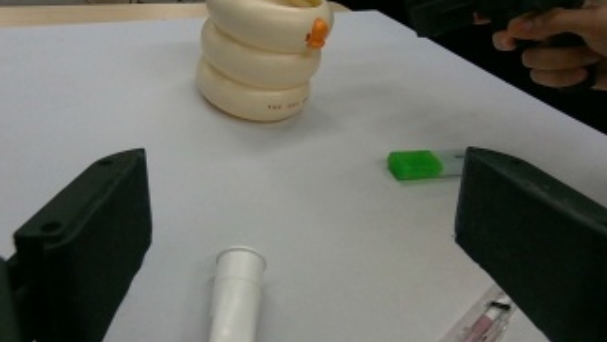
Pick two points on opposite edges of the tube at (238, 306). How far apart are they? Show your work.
Actual size ≈ 2.1 cm
Opposite edges: (211, 304), (257, 309)
Size in the image = √((257 − 211)² + (309 − 304)²) = 46 px
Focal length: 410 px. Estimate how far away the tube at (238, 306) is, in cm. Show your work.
Distance = focal length × actual size ÷ size in the image = 410 × 2.1 ÷ 46 = 18.7 cm
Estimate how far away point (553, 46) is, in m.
0.312
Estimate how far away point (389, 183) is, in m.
0.322
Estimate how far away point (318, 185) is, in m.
0.300
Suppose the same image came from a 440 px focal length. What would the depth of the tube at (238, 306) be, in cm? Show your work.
Distance = focal length × actual size ÷ size in the image = 440 × 2.1 ÷ 46 = 20.1 cm
